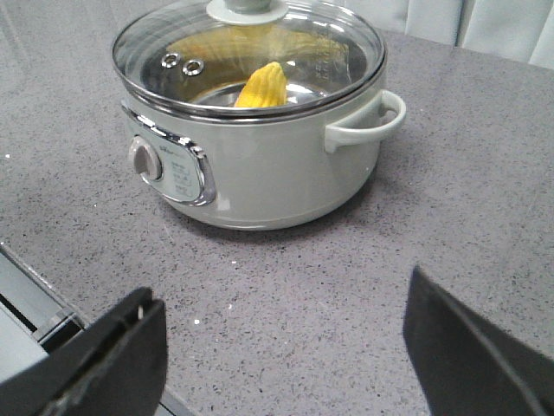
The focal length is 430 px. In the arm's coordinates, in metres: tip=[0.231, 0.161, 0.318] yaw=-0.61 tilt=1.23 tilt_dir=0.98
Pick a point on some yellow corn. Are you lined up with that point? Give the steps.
Yellow corn: pixel (264, 90)
Spot straight below the gripper: below the picture
Error right in the picture ≈ -0.020 m
Error up in the picture ≈ 0.324 m
Picture right, in the arm's axes = (cos(yaw), sin(yaw)) = (cos(-0.61), sin(-0.61)) = (0.820, -0.573)
Picture up, in the arm's axes = (-sin(yaw), cos(yaw)) = (0.573, 0.820)
Move = error right * picture right + error up * picture up = -0.020 * (0.820, -0.573) + 0.324 * (0.573, 0.820) = (0.169, 0.277) m
Goal = tip + move = (0.231, 0.161) + (0.169, 0.277) = (0.400, 0.438) m
Length of the move = sqrt(0.169^2 + 0.277^2) = 0.324 m
Lined up (within 0.02 m)? 0.324 >= 0.02, so no
